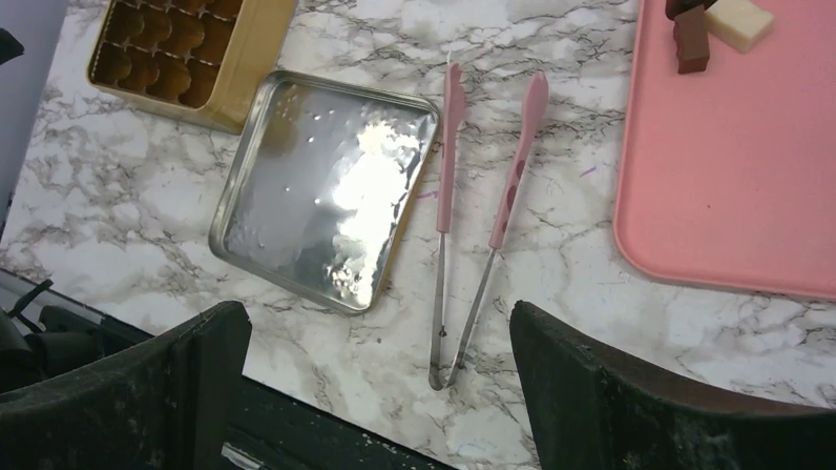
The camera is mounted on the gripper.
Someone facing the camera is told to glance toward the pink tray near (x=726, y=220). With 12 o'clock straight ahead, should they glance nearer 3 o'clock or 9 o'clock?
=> 9 o'clock
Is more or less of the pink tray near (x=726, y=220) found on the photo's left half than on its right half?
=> less
